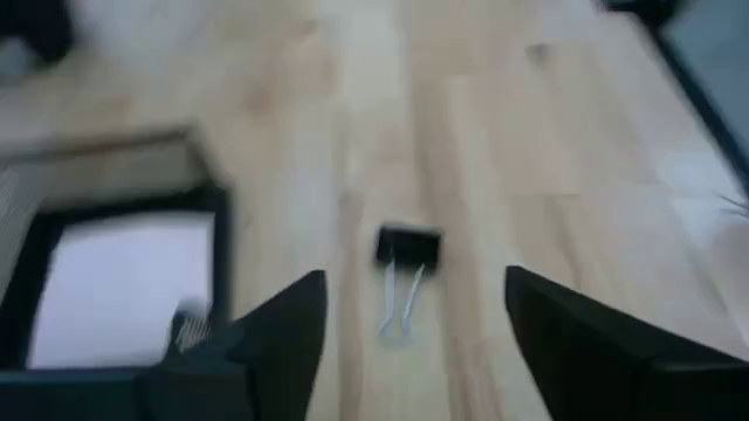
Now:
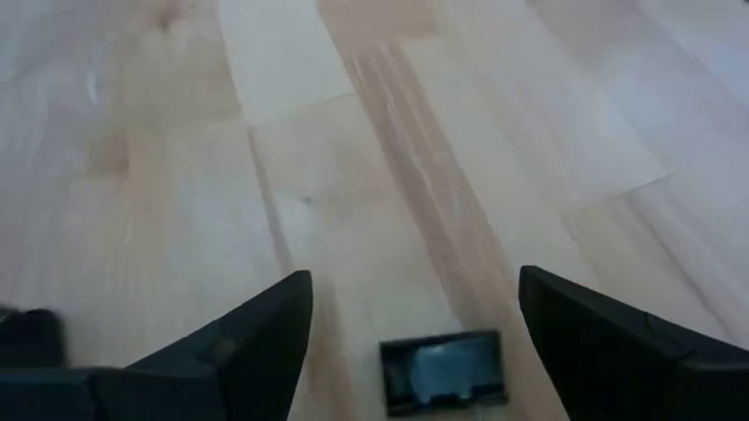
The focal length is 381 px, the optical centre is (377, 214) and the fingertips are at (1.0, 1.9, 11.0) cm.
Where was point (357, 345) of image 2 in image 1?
[368, 228]
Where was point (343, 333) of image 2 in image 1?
[363, 222]
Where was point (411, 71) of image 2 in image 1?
[447, 99]
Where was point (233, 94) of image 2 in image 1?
[336, 85]
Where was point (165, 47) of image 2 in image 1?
[302, 48]
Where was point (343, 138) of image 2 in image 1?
[393, 126]
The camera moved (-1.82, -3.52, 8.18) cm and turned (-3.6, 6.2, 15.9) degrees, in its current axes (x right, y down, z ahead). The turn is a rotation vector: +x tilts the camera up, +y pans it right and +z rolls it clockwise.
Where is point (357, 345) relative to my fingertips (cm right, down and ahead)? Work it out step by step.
In image 1: (368, 228)
Lens distortion: small
Without the rotation = (368, 228) rotated by (3.6, -6.2, -15.9) degrees = (328, 212)
Shift in y = 212 - 345 = -133 px
Pixels from centre = 212 - 214 = -2 px
Depth = (focal length * move down - pixels from centre * move ahead) / shift = (381 * (-3.52) - (-2) * 8.18) / (-133) = (-1341.12 - (-16.36)) / (-133) = -1324.76 / (-133) = 10.0 cm
Right of the camera = (x - centre x) * depth / focal length = (357 - 377) * 10.0 / 381 = -0.5 cm
Down from the camera = (y - centre y) * depth / focal length = (345 - 214) * 10.0 / 381 = 3.4 cm
From the fingertips = (right, down, depth) - fingertips = (-0.5, 3.4, 10.0) - (1.0, 1.9, 11.0) = (-1.5, 1.5, -1.0) cm
Between the fingers? maybe
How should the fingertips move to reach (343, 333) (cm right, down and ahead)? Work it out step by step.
In image 1: (363, 222)
Lens distortion: small
Without the rotation = (363, 222) rotated by (3.6, -6.2, -15.9) degrees = (321, 208)
Shift in y = 208 - 333 = -125 px
Pixels from centre = 208 - 214 = -6 px
Depth = (focal length * move down - pixels from centre * move ahead) / shift = (381 * (-3.52) - (-6) * 8.18) / (-125) = (-1341.12 - (-49.08)) / (-125) = -1292.04 / (-125) = 10.3 cm
Right of the camera = (x - centre x) * depth / focal length = (343 - 377) * 10.3 / 381 = -0.9 cm
Down from the camera = (y - centre y) * depth / focal length = (333 - 214) * 10.3 / 381 = 3.2 cm
From the fingertips = (right, down, depth) - fingertips = (-0.9, 3.2, 10.3) - (1.0, 1.9, 11.0) = (-1.9, 1.3, -0.7) cm
Between the fingers? maybe
